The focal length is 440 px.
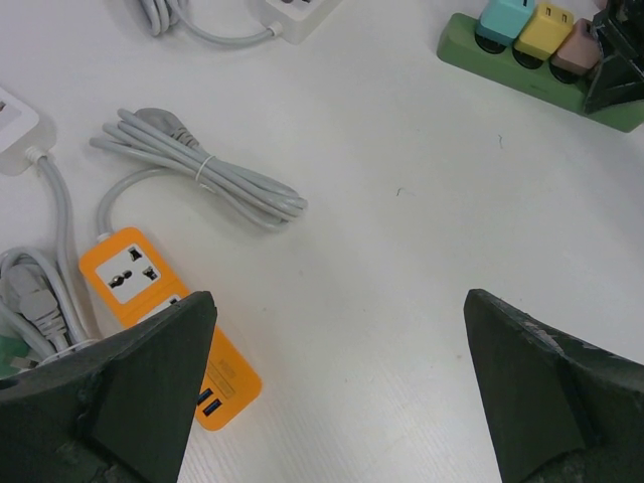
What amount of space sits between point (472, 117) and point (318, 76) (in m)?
0.167

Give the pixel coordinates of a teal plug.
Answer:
(505, 15)

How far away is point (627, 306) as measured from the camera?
1.343 ft

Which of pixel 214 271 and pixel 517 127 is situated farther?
pixel 517 127

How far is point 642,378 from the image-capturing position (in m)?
0.071

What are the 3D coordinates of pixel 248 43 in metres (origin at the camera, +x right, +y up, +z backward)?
(-0.073, 0.195, -0.432)

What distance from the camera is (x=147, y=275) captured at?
320mm

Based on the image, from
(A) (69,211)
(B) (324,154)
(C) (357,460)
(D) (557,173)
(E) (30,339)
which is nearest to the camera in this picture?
(E) (30,339)

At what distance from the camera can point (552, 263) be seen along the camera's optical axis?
0.412 metres

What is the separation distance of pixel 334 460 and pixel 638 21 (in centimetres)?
45.3

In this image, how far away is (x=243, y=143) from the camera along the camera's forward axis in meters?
0.402

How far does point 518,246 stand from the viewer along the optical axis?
41.2cm

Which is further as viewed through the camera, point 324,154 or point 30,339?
point 324,154

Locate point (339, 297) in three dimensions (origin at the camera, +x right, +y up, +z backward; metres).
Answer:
(0.015, -0.047, -0.369)

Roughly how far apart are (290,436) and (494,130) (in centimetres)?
36.0

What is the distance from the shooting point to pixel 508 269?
0.402m

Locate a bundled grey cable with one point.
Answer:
[203,176]

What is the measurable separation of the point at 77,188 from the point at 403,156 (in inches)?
11.36

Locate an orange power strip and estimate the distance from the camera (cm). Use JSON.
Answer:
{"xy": [128, 277], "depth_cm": 31.9}

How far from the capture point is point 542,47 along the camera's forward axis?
44.0cm
